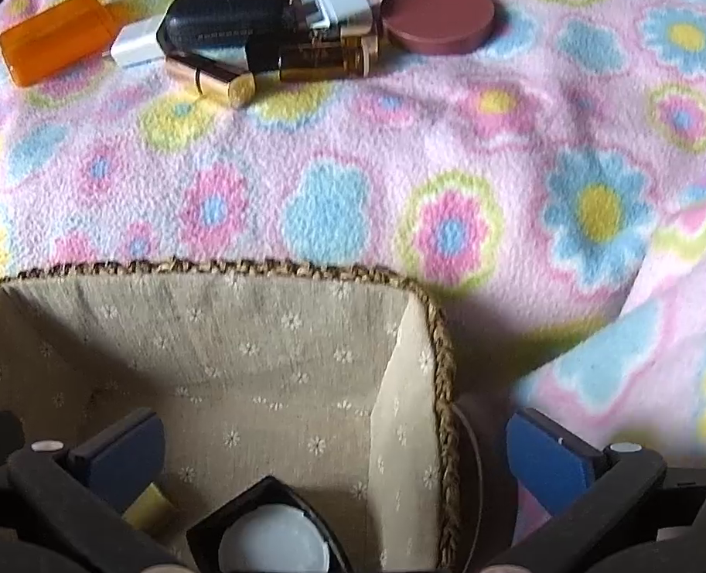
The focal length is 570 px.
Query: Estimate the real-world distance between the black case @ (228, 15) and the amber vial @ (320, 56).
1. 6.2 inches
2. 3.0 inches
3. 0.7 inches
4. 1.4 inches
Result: 2
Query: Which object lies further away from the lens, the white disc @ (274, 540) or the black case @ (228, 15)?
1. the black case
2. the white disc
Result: 1
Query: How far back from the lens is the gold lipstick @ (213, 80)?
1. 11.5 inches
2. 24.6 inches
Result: 1
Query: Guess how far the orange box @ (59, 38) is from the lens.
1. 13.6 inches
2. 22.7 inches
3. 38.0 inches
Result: 1
